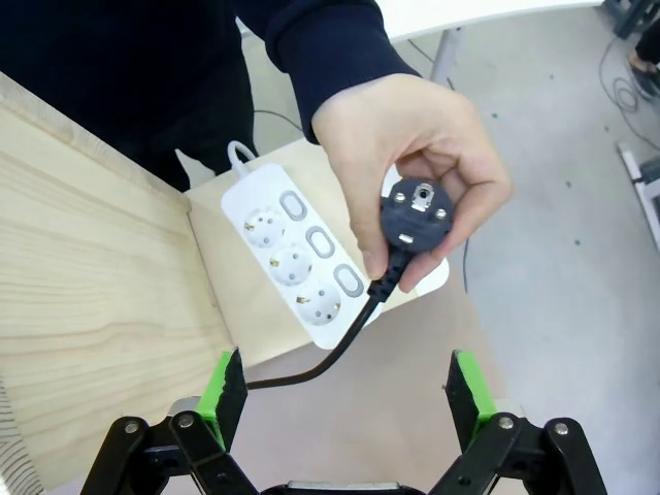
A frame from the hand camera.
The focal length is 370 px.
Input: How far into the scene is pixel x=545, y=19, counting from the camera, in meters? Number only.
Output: 1.489
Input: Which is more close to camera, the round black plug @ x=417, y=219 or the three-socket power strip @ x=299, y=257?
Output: round black plug
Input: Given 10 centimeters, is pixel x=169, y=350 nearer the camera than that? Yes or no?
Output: no
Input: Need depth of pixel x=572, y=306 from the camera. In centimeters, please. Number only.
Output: 126.2
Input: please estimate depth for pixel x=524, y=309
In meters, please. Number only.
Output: 1.275
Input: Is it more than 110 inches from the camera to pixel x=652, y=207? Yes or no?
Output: no
